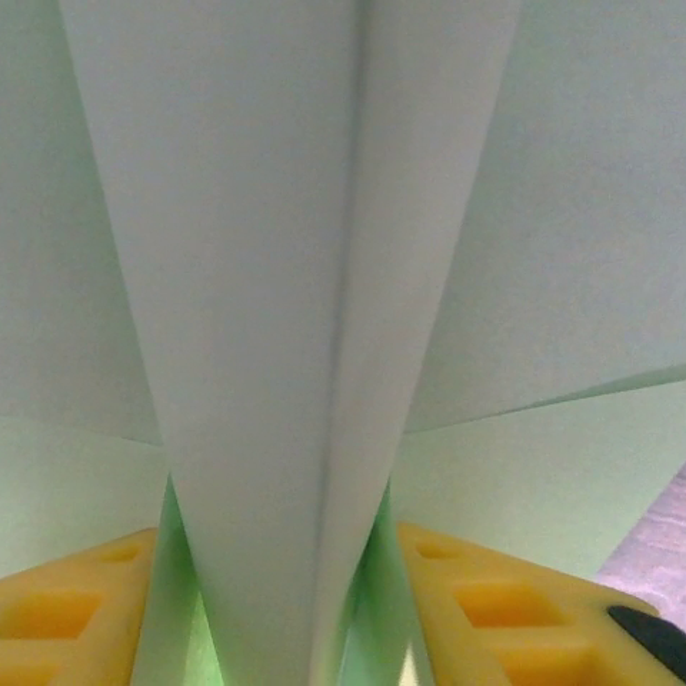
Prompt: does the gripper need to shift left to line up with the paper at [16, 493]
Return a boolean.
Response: true

